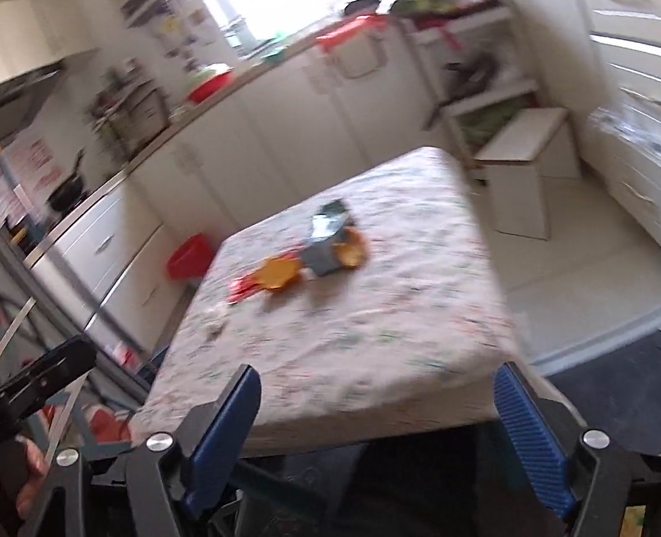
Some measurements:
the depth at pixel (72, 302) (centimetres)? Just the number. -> 115.9
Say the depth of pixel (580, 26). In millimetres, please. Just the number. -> 534
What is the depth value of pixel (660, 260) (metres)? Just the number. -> 0.588
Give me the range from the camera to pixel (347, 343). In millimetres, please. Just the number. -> 346
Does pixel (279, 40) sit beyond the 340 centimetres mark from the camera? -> No.
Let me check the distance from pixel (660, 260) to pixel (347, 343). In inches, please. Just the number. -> 32.3
